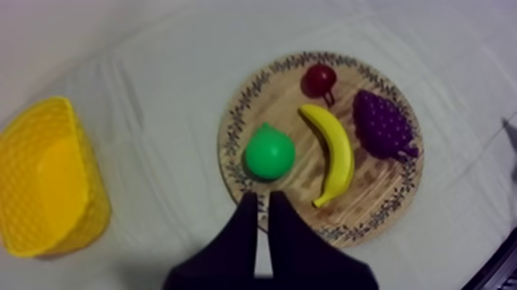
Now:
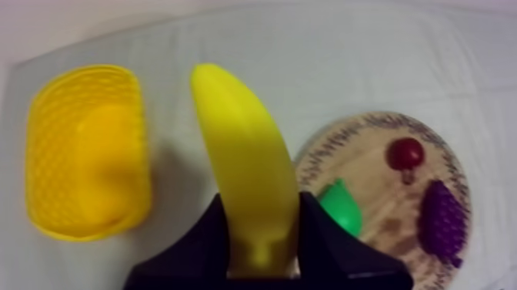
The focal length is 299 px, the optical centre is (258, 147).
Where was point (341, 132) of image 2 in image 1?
[252, 85]
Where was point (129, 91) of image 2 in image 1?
[67, 119]
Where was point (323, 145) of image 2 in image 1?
[240, 101]
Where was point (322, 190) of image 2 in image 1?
[251, 136]
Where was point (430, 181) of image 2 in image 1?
[355, 95]
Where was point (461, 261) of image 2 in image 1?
[417, 149]
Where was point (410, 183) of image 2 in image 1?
[334, 103]
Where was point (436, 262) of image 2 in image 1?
[395, 163]
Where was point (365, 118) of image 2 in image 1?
[270, 66]
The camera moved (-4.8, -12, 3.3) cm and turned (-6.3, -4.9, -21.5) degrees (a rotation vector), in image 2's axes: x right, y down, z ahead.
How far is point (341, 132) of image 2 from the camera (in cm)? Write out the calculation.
Same point in image 1: (252, 85)
Lens distortion: small
Corrected for the turn = (252, 85) rotated by (6.3, 4.9, 21.5) degrees = (307, 57)
Parallax in y = 57 - 132 = -75 px
Pixels from centre = 57 - 147 = -90 px
Depth = (focal length * move down - pixels from centre * move ahead) / parallax = (299 * (-12) - (-90) * 3.3) / (-75) = (-3588 - (-297)) / (-75) = -3291 / (-75) = 43.9 cm
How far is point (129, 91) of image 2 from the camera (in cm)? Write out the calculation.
Same point in image 1: (67, 119)
Lens distortion: too large to triangulate
Depth ≈ 40.6 cm
